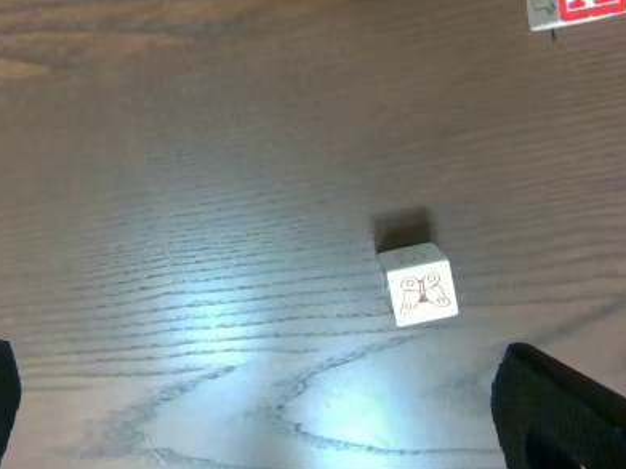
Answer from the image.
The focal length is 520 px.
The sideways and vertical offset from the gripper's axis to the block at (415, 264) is 7.9 cm right and 7.1 cm down.
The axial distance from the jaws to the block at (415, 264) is 13.5 cm.
